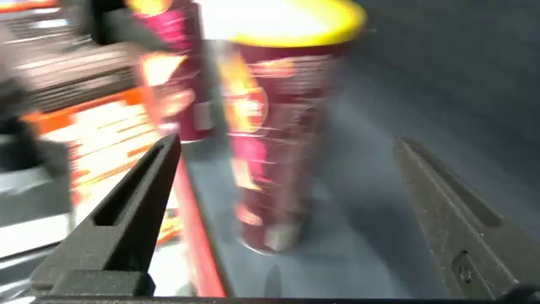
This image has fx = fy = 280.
Query: Range to the spot at pixel <422, 67>? I need it in inches. Just the number.
Result: 14.6
Query: Am I right that the spot at pixel <334, 279> is closer to the camera than the spot at pixel <202, 154>, or not?
Result: yes
Query: Compute the depth of the spot at pixel <130, 127> in camera coordinates. I need it in inches. Just the number.
Result: 23.4
Query: Depth of the spot at pixel <79, 149> from the viewer? I need it in inches. Just the number.
Result: 21.4
Query: I'd like the distance from the camera to the spot at pixel <142, 19>. I need it in inches. Just the number.
Result: 10.7
Query: How far are the spot at pixel <334, 279> and the spot at pixel <83, 108> from each other? I need it in inches. Just the number.
Result: 26.2
Query: Can you measure the spot at pixel <130, 127> to the spot at pixel <142, 19>? I need it in inches. Just the number.
Result: 14.8
